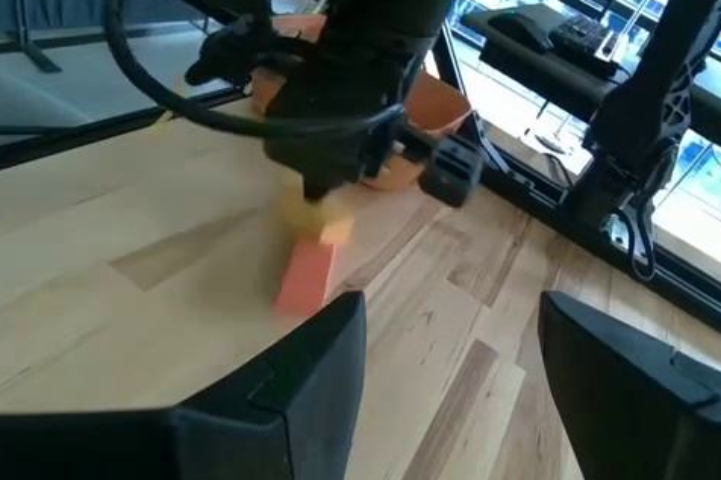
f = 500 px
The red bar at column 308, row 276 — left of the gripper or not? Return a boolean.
true
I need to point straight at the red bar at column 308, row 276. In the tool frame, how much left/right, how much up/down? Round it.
left: 8 centimetres / down: 9 centimetres
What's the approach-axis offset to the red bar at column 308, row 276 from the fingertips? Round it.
20 centimetres
